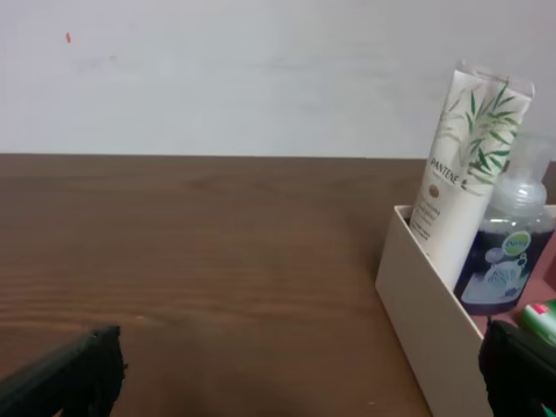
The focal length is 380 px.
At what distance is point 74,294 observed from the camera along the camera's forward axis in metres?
0.34

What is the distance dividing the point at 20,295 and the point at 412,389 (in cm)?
33.6

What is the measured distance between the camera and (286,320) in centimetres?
32.5

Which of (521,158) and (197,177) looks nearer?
(521,158)

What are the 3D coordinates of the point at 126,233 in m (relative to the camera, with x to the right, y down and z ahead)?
(-0.166, 0.028, 0.422)

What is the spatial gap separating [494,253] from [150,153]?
50.3cm

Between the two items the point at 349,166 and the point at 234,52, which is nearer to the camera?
the point at 234,52

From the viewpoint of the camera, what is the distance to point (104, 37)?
1.682ft

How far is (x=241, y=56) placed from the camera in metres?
0.54

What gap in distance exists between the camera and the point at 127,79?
1.780ft

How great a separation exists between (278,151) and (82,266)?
1.142 feet

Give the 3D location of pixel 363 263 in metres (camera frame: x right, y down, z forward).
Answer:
(0.091, 0.058, 0.396)

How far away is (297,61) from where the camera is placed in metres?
0.55

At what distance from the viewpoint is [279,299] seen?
1.134 feet

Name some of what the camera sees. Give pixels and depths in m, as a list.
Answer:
- tube (465, 174): 0.241 m
- bottle (507, 239): 0.290 m
- container (419, 300): 0.264 m

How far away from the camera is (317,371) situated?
0.28 meters

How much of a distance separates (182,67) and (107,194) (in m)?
0.21

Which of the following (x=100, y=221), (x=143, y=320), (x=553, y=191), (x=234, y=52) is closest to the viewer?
(x=143, y=320)
